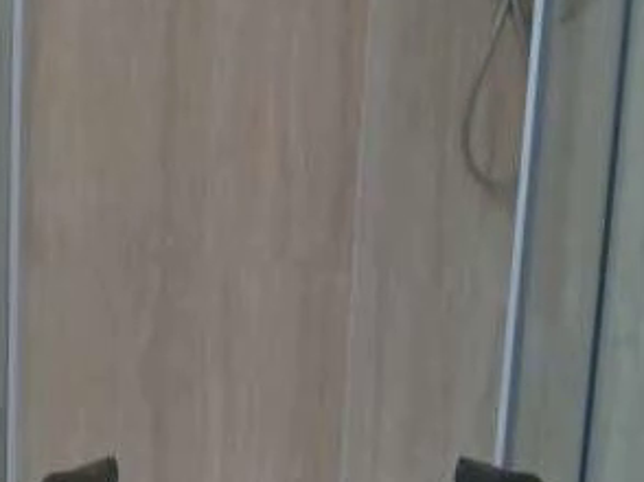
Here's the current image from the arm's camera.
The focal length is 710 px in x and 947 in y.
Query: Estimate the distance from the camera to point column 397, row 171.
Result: The estimated depth of point column 397, row 171 from the camera is 134 cm.
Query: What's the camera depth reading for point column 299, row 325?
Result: Point column 299, row 325 has a depth from the camera of 143 cm.
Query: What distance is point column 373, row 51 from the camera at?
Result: Point column 373, row 51 has a depth from the camera of 141 cm.
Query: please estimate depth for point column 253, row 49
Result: Point column 253, row 49 is at a depth of 132 cm.
